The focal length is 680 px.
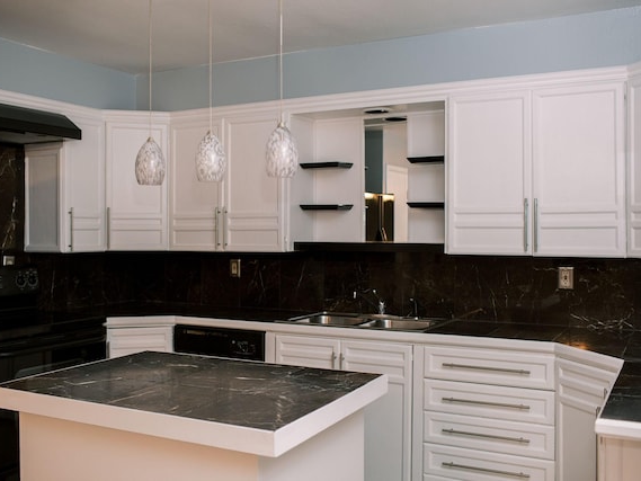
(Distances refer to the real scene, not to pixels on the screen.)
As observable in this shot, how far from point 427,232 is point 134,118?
6.74 feet

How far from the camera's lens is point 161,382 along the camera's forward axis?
247 cm

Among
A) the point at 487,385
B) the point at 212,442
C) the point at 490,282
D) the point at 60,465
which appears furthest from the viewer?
the point at 490,282

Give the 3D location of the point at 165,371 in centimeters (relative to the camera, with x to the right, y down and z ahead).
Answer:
(-62, 52, 267)

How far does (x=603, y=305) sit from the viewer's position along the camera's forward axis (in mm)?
3603

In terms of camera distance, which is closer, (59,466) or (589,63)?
(59,466)

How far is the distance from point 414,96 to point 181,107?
6.13ft

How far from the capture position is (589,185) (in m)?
3.34

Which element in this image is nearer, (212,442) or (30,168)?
(212,442)

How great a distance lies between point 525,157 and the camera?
11.4ft

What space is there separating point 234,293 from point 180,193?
0.79m

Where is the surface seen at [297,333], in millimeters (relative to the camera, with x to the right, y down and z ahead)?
(-127, 526, 3803)

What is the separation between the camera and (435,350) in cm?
341

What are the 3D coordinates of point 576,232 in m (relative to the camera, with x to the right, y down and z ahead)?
(1.26, -0.04, 3.36)

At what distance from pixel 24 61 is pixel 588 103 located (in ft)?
10.9

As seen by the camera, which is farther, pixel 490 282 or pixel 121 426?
pixel 490 282

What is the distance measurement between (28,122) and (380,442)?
2581 mm

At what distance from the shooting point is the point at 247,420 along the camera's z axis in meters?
1.96

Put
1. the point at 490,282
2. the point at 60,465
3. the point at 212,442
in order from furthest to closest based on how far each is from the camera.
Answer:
the point at 490,282
the point at 60,465
the point at 212,442

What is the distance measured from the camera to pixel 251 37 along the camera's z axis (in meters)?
4.11

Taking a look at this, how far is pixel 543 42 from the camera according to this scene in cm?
372

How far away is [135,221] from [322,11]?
6.11 feet

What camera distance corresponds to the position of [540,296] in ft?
12.3
